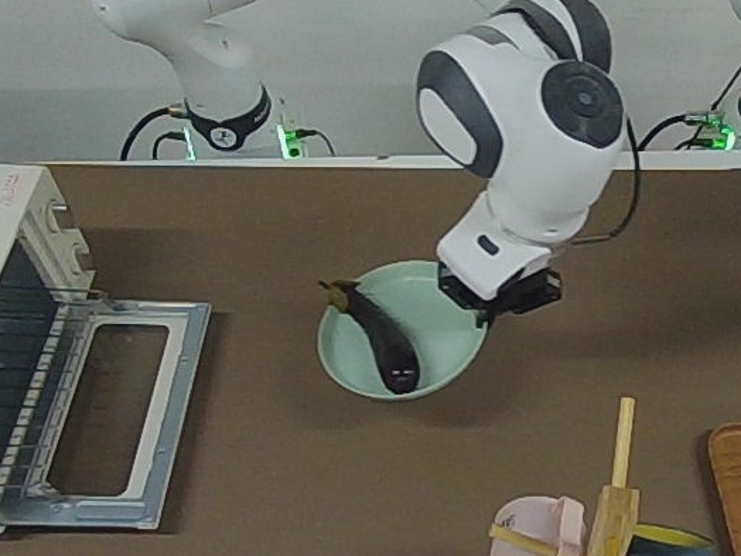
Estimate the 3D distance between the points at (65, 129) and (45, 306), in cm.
107.9
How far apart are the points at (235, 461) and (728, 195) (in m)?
0.74
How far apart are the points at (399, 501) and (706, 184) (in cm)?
63.3
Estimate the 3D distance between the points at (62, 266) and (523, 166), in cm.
61.6
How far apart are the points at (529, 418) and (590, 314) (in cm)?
17.1
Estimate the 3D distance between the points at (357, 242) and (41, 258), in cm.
37.5
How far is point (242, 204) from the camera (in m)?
1.20
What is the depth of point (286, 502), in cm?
94.3
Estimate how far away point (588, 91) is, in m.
0.63
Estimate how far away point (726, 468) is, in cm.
96.5
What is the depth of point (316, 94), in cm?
189.4
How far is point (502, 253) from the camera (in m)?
0.73
